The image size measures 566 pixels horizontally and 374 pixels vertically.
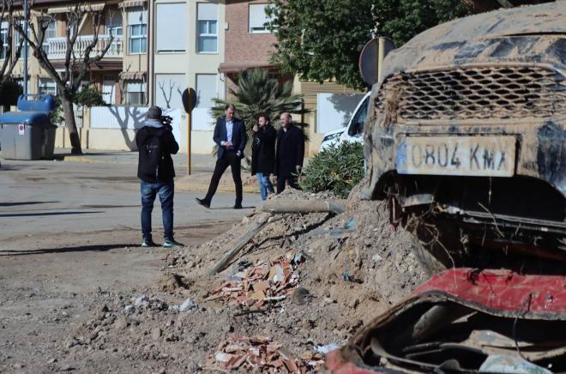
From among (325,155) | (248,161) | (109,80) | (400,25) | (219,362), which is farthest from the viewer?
(109,80)

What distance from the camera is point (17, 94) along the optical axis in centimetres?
5359

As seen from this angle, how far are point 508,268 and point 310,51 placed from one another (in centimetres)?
2603

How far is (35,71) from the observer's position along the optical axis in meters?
54.8

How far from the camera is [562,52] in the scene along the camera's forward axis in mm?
4109

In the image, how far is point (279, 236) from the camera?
934 cm

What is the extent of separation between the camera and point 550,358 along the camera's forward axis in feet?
15.7

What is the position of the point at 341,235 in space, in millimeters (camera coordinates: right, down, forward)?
(516, 426, 8250)

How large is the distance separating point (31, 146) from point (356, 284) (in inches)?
1109

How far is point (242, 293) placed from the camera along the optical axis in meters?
8.12

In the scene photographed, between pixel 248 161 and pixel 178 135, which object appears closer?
pixel 248 161

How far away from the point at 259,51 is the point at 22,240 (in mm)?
30208

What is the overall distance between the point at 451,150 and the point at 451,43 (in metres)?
0.58

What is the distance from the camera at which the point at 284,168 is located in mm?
15609

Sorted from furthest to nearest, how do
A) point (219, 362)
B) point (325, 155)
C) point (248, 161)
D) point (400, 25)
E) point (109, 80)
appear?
point (109, 80) → point (400, 25) → point (248, 161) → point (325, 155) → point (219, 362)

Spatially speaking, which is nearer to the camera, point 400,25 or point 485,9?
point 485,9

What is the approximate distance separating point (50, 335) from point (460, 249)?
11.2 ft

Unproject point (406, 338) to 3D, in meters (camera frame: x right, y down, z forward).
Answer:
(0.68, 0.83, 5.17)

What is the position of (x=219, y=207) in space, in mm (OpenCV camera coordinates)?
(-1149, 362, 16891)

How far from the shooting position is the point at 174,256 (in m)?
10.5

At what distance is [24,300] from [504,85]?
5.52 meters

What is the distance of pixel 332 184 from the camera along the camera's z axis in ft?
35.6

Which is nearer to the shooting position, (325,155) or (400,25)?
(325,155)
